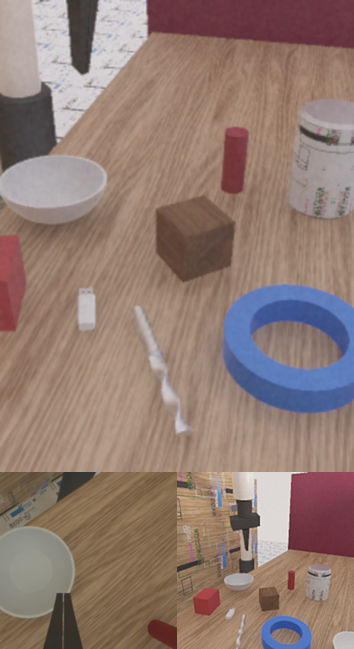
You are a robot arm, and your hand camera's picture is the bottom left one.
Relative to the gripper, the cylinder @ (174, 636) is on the right.
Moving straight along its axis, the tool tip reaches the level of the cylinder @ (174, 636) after 3.5 inches.
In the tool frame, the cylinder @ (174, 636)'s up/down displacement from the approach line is 3.5 inches down.
